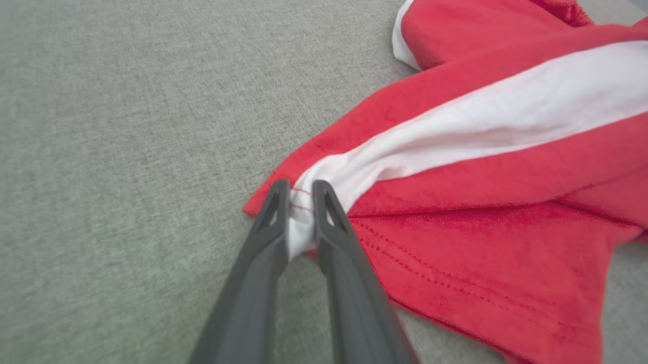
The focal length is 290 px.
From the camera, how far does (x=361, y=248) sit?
0.077 meters

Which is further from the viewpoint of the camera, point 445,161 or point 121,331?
point 445,161

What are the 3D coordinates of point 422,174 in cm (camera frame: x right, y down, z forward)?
(3.7, -0.3, 11.3)

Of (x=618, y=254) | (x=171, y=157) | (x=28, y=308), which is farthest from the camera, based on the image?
(x=618, y=254)

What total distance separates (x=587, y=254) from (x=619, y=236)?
1.9 centimetres

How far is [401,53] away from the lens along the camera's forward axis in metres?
0.169

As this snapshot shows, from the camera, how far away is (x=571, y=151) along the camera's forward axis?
0.114 metres

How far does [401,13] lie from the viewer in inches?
6.96

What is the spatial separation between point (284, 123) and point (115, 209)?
0.074 metres

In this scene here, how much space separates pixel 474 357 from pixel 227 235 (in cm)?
9.5

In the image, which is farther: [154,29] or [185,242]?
[154,29]

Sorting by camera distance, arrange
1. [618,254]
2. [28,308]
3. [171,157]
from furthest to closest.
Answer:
[618,254] → [171,157] → [28,308]

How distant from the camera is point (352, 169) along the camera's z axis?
0.351ft

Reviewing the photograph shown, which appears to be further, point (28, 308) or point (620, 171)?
point (620, 171)

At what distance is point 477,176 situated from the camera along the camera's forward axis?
0.112m

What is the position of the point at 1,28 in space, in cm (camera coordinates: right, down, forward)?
(-17.4, -8.2, 13.5)

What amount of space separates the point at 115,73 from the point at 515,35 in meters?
0.197

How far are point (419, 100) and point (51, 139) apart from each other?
14.7 centimetres

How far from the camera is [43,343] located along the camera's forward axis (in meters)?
0.078

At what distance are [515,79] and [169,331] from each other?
0.502 feet

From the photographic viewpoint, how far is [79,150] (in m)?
0.107

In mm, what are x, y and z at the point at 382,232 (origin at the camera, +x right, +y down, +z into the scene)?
(22, 19, 111)

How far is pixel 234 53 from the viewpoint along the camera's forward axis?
0.491 feet
